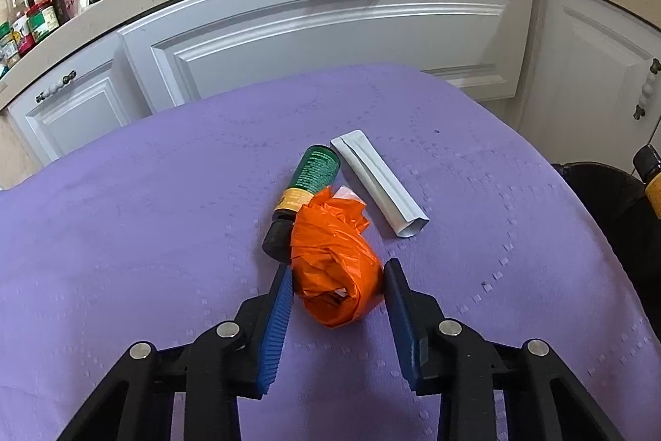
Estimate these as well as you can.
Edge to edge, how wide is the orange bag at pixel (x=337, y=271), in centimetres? 3.1 centimetres
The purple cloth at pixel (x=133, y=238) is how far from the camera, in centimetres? 17.0 centimetres
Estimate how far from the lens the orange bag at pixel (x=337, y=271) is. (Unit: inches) 4.1 inches
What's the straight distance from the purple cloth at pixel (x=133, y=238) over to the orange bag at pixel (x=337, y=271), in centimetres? 15.5 centimetres
